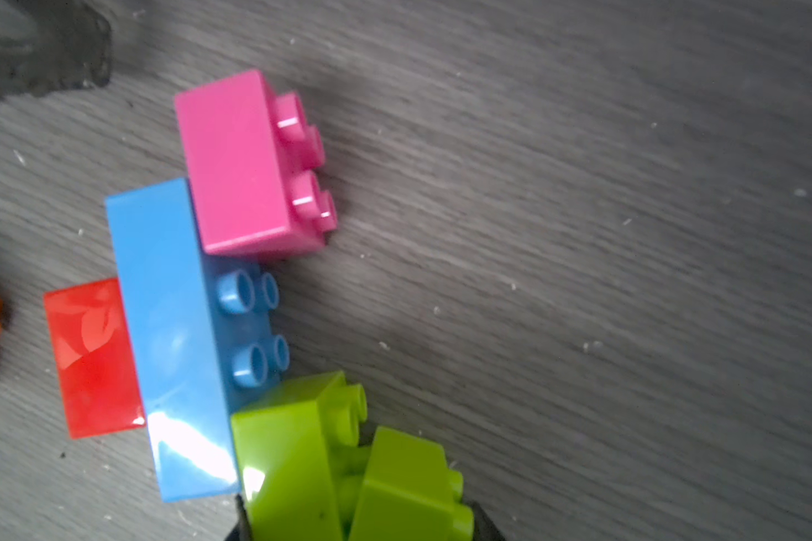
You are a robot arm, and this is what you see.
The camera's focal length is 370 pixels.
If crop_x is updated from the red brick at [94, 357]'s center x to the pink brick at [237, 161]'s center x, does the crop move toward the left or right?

Right.

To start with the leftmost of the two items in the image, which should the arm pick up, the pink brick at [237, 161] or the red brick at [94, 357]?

The red brick.

